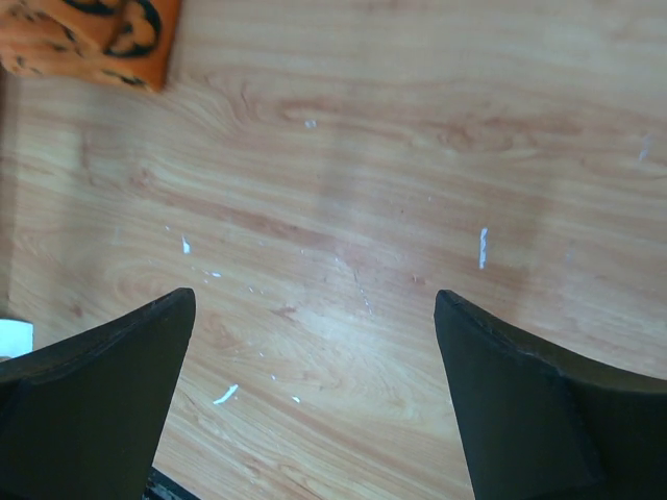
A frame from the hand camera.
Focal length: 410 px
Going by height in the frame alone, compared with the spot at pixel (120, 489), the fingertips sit higher.
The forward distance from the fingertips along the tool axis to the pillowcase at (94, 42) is 9.7 in.
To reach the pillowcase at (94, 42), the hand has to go left.
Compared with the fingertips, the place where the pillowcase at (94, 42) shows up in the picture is higher.
